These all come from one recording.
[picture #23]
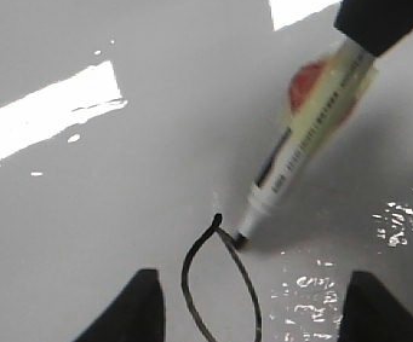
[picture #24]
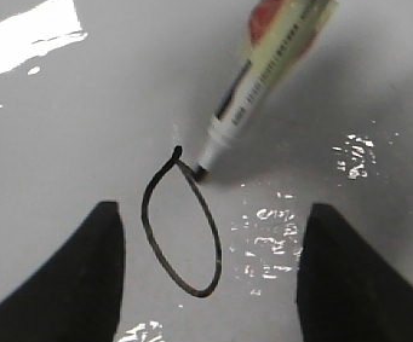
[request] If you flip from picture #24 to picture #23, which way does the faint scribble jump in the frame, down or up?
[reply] down
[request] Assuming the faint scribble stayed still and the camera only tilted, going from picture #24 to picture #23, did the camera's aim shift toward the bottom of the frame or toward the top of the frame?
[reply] toward the top of the frame
